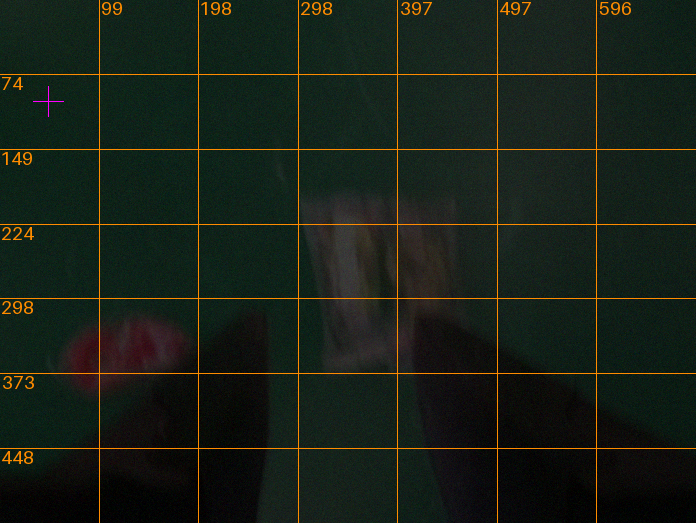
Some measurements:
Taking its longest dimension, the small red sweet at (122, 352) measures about 57 mm.
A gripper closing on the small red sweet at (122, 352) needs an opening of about 27 mm.
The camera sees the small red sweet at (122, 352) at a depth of 286 mm.
